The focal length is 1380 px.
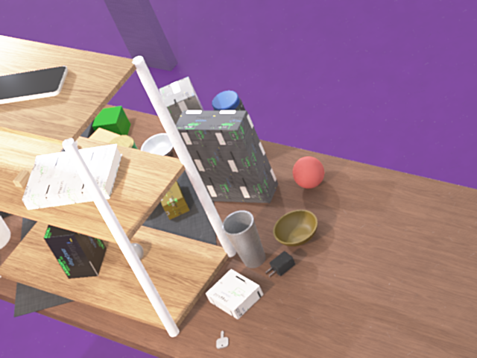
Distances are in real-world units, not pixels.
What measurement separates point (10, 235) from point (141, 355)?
0.765m

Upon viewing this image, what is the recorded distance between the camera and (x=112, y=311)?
2830 millimetres

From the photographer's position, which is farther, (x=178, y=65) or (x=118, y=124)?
(x=178, y=65)

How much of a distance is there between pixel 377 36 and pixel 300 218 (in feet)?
5.531

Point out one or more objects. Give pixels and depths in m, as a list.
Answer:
- block (112,121): 3.195 m
- box (174,202): 2.953 m

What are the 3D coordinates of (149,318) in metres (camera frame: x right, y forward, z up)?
(-0.179, 2.772, -0.280)

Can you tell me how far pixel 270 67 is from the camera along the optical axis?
175.80 inches

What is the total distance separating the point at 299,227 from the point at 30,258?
2.018 ft

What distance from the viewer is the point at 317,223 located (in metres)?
2.785

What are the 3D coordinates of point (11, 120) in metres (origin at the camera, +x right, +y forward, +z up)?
(-0.410, 2.493, 0.106)

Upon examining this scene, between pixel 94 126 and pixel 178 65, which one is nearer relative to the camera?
pixel 94 126

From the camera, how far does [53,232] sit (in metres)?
2.847

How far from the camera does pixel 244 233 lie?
2717mm

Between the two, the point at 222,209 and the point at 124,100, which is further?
the point at 124,100

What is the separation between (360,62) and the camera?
4335 millimetres

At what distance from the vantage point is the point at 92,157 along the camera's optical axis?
2.723 m

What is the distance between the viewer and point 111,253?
115.98 inches

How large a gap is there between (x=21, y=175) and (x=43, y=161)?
0.181ft
